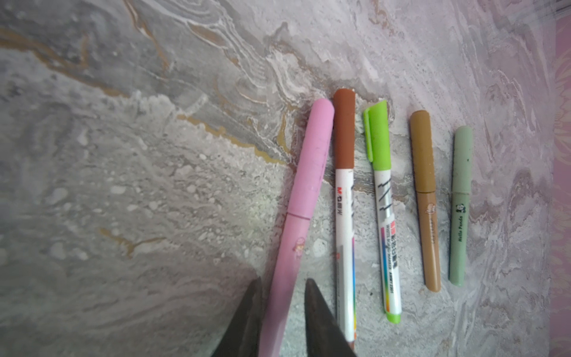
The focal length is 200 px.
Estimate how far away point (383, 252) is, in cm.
13.7
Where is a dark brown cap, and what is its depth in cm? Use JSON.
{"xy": [343, 98], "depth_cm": 11.3}
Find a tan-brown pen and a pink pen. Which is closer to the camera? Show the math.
Tan-brown pen: pixel (421, 134), depth ~ 15.0 cm
Pink pen: pixel (308, 179), depth ~ 10.1 cm
Compare the depths: 10.1 < 15.0
Closer to the camera: pink pen
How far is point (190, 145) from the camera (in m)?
0.084
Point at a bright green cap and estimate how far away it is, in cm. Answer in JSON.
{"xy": [375, 115], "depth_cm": 12.7}
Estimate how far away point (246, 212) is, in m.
0.096
